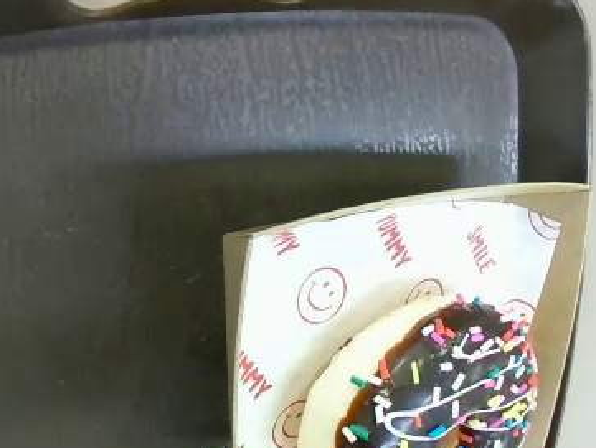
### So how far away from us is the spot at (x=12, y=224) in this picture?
The spot at (x=12, y=224) sits about 7.5 in away.

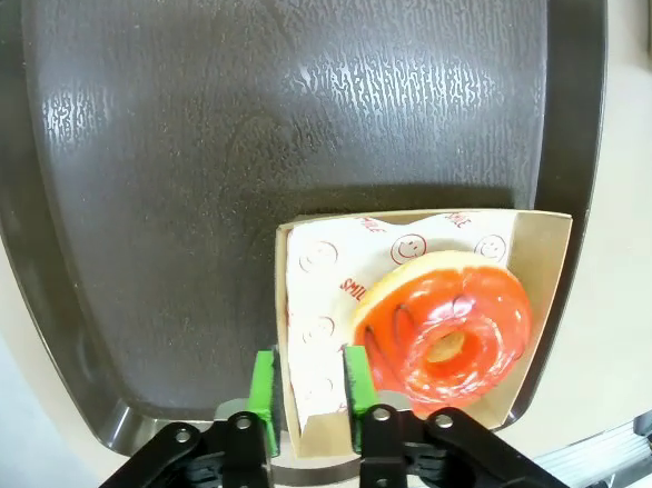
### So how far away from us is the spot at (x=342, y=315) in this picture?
The spot at (x=342, y=315) sits about 7.8 in away.

